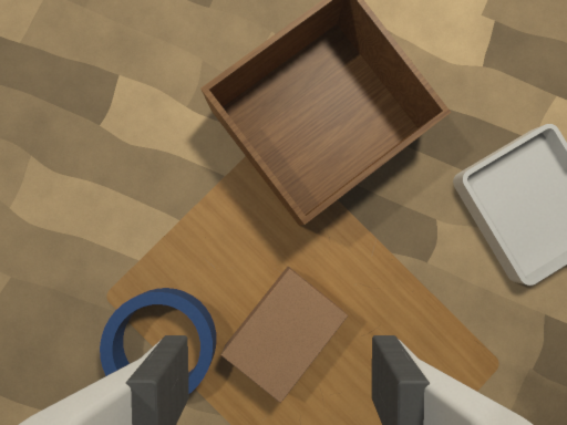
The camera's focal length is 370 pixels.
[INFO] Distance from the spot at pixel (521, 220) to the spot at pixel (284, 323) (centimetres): 25.2
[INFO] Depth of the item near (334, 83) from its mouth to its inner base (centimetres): 5.3
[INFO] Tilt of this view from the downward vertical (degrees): 4
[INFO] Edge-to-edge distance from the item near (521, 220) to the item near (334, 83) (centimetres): 5.5
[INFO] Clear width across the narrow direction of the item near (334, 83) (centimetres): 13.0
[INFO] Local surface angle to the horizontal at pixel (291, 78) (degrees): 0
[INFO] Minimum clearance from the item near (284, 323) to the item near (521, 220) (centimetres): 15.8
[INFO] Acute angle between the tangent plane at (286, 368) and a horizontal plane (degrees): 0
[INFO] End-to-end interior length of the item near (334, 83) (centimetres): 14.5
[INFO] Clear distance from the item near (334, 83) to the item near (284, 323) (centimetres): 4.0
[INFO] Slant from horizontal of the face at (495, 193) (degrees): 0
